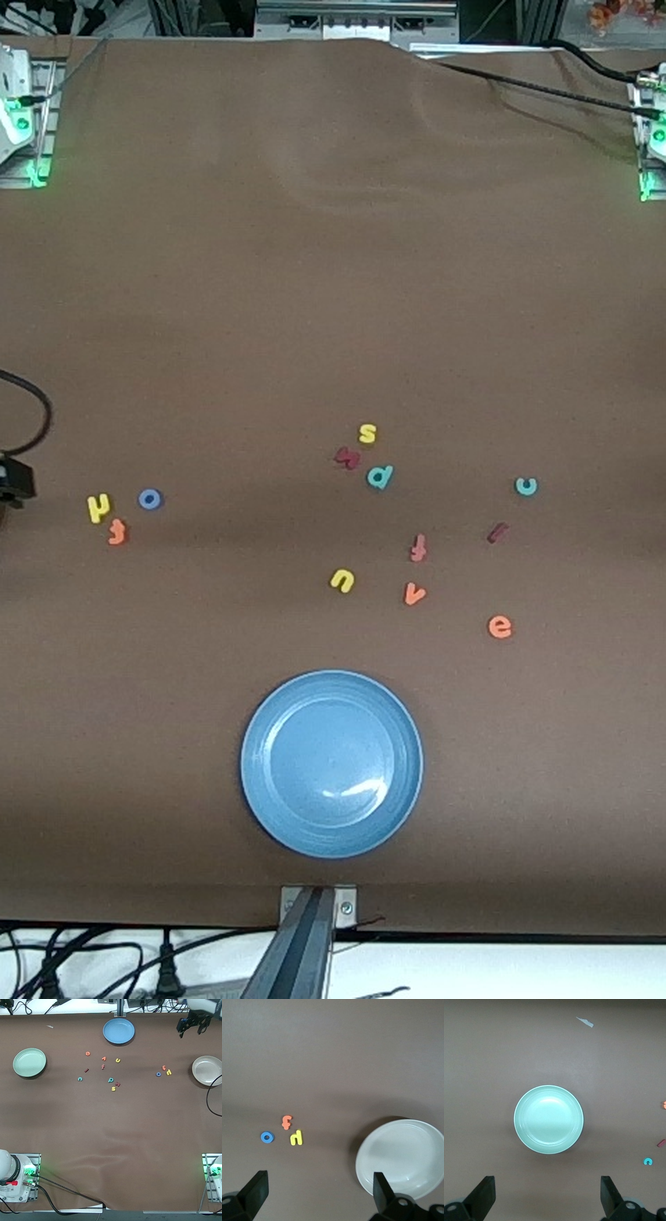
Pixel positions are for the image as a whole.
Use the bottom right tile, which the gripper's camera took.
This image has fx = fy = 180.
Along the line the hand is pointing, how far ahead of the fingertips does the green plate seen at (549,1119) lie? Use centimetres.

36.4 cm

